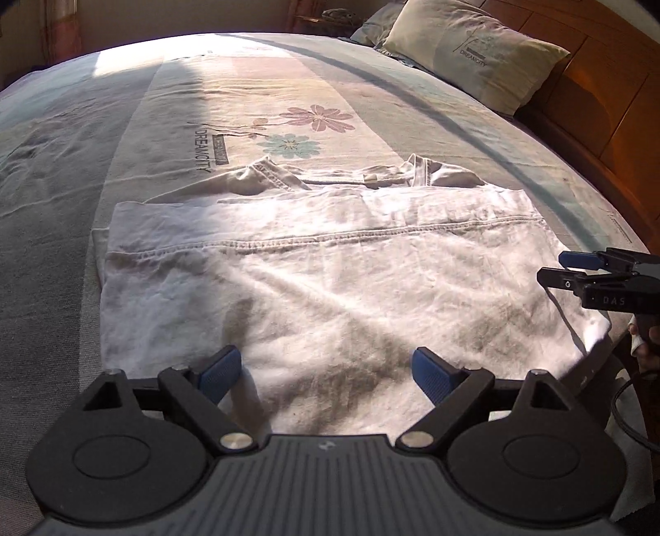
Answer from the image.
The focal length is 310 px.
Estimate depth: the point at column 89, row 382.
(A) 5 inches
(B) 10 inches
(A) 5 inches
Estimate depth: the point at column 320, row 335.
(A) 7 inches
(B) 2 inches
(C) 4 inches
(A) 7 inches
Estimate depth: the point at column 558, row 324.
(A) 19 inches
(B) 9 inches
(B) 9 inches
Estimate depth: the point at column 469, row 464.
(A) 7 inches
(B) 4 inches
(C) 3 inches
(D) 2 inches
(D) 2 inches
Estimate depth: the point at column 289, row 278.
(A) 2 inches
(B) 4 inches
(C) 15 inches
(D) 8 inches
(D) 8 inches
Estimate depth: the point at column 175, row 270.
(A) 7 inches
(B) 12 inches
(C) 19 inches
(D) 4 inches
(A) 7 inches
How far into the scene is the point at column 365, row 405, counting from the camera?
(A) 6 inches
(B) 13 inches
(A) 6 inches
